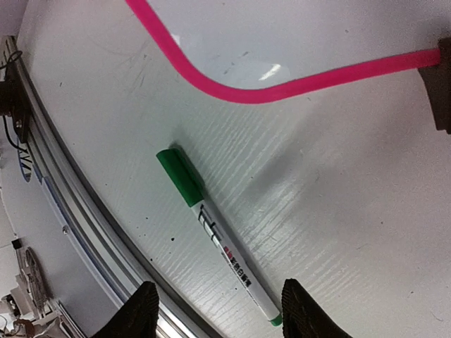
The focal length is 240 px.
(1) What is the forward (approach-axis) distance from the jaw tips to the green-capped marker, in inches? A rough figure will do. Return JSON.
Solution: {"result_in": 2}
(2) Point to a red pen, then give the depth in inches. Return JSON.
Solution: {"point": null, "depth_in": null}
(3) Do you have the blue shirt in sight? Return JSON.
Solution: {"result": false}
